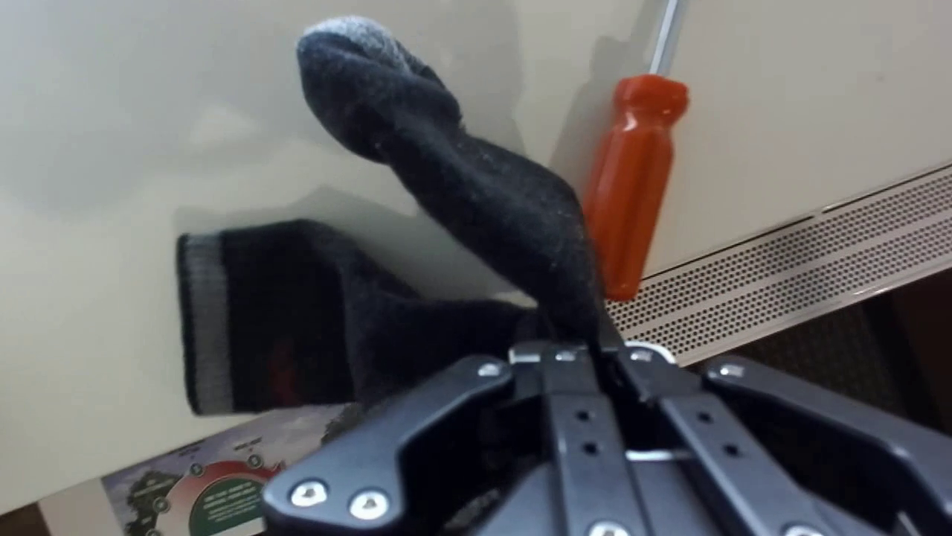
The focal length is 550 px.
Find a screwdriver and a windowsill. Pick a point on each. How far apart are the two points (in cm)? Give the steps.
Screwdriver: at (633, 187), depth ≈ 21.6 cm
Windowsill: at (90, 321), depth ≈ 22.6 cm
Difference across the image ≈ 22.8 cm
Depth difference = 22.6 - 21.6 = 1.0 cm
Straight-line distance = √(difference across the image² + depth difference²) = √(22.8² + 1.0²) = 22.8 cm
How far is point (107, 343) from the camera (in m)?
0.227
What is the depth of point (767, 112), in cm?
24.6
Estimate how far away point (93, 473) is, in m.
0.232
